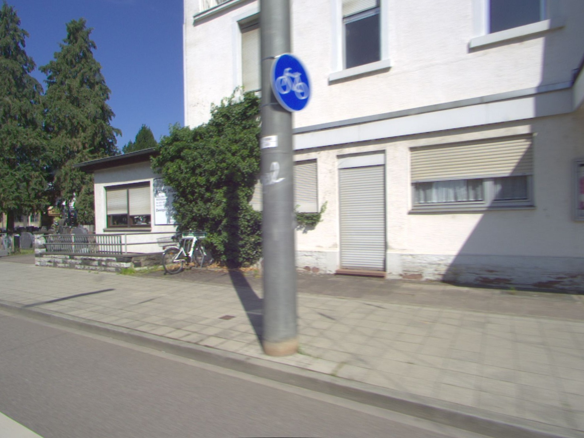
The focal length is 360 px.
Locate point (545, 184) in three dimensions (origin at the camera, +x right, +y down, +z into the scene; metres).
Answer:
(4.52, -0.60, 6.60)

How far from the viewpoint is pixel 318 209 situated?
888cm

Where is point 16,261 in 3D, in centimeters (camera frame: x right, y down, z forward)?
(-1049, 156, 1324)

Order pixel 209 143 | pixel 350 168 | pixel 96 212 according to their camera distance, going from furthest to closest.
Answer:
pixel 96 212 > pixel 209 143 > pixel 350 168

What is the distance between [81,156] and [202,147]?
2138 cm

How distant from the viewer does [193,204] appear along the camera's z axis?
1049cm

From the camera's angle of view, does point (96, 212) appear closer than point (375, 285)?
No

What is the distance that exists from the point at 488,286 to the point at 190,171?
7.81 metres

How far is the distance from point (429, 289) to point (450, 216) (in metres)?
1.53

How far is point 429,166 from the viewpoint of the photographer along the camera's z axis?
7.61 meters

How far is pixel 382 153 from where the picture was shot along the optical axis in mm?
8043

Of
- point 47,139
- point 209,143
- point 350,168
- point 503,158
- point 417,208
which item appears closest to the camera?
point 503,158

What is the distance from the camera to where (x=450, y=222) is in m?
7.38

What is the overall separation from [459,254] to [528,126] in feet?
8.38

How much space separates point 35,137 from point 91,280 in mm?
20799

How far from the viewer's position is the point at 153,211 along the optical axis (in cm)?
1186

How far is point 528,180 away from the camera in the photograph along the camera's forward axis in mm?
6750

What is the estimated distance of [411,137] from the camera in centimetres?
775

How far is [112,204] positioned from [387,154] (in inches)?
403

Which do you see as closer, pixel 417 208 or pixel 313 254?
pixel 417 208

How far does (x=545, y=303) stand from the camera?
5.70m

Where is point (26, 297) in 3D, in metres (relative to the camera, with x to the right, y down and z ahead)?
(-5.28, 1.51, 6.90)

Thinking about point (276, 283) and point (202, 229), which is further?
point (202, 229)
